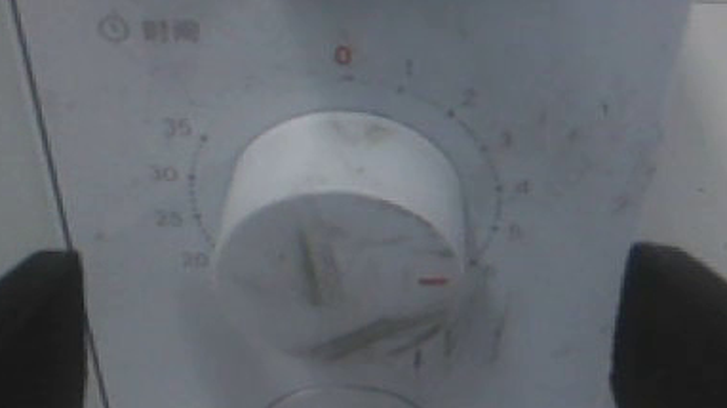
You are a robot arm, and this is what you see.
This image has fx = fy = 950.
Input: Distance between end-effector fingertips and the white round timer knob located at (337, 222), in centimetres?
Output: Around 1.5cm.
